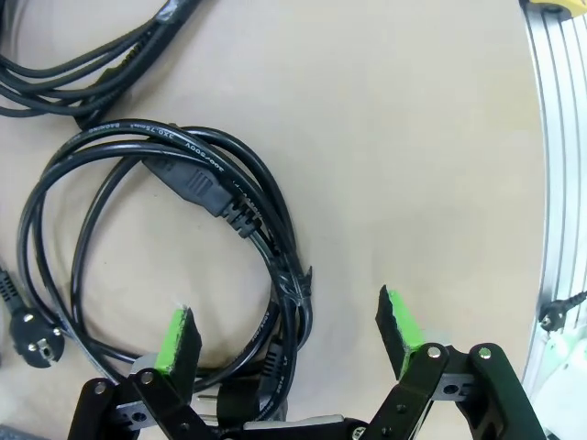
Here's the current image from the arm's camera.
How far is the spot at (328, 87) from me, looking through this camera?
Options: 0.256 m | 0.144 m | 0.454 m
0.144 m
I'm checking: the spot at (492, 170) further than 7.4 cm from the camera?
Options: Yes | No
Yes
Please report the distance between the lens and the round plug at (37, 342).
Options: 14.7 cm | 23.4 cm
14.7 cm
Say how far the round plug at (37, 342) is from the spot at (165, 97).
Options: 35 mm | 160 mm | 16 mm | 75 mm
160 mm
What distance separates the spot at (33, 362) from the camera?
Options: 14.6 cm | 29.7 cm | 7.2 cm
14.6 cm
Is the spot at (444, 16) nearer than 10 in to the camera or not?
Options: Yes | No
Yes
